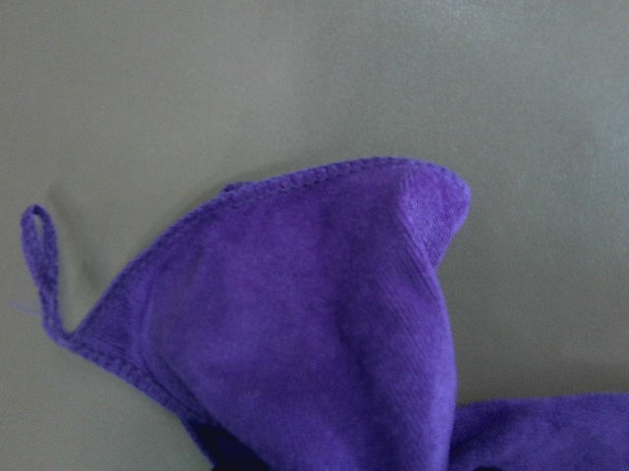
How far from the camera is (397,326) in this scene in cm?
11.3

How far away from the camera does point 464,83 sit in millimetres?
155

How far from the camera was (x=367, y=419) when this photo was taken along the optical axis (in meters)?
0.111

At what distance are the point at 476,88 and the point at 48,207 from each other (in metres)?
0.156

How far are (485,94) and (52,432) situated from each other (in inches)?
7.75

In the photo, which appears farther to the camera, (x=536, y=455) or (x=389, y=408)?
(x=536, y=455)

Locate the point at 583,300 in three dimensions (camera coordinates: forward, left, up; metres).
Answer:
(0.158, -0.093, -0.023)

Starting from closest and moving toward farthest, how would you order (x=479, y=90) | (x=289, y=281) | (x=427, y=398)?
1. (x=427, y=398)
2. (x=289, y=281)
3. (x=479, y=90)

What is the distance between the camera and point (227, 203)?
14.3cm

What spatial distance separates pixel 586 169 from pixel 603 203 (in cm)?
1.3

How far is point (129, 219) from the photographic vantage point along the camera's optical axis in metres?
0.162

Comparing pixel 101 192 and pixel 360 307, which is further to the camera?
pixel 101 192

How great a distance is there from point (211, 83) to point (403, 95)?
0.066 m

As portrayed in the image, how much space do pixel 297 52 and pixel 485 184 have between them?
0.079 meters

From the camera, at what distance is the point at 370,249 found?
0.398 ft

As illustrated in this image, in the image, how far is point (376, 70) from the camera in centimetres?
15.6

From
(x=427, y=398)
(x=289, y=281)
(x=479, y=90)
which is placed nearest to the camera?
(x=427, y=398)

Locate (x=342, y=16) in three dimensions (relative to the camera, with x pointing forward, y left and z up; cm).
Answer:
(15.5, -0.9, 7.5)

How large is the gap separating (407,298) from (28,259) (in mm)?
133

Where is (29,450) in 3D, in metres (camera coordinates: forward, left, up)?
(0.168, 0.106, -0.081)

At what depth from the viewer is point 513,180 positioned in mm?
156

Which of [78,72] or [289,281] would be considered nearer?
[289,281]

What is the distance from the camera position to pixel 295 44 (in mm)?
156
